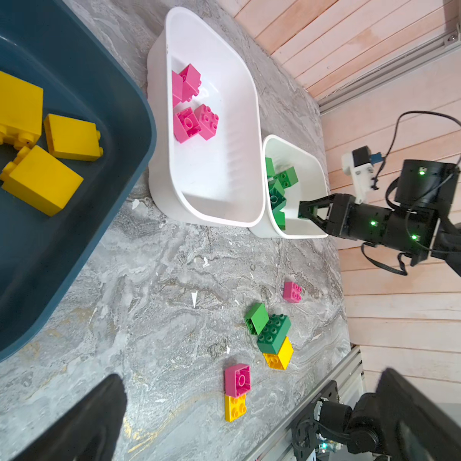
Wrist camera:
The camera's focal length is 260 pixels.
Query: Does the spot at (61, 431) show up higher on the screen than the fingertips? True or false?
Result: False.
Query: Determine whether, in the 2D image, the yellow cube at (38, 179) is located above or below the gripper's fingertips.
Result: The yellow cube at (38, 179) appears above the gripper's fingertips in the 2D image.
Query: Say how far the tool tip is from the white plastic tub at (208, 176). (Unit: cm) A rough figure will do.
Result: Around 33 centimeters to the white plastic tub at (208, 176).
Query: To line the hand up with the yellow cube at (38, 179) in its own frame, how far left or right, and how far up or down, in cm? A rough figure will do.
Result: Aligning the claw with the yellow cube at (38, 179) in the tool frame takes 16 centimeters to the left and 4 centimeters up.
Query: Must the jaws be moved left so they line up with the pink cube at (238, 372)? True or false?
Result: true
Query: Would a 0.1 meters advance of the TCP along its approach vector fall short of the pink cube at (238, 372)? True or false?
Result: true
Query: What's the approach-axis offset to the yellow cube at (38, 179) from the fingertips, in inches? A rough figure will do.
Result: 5 inches.
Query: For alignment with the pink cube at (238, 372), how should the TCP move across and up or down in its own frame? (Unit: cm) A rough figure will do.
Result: To center the pink cube at (238, 372) on the tool axis, the gripper moves 1 centimeter to the left and 23 centimeters down.
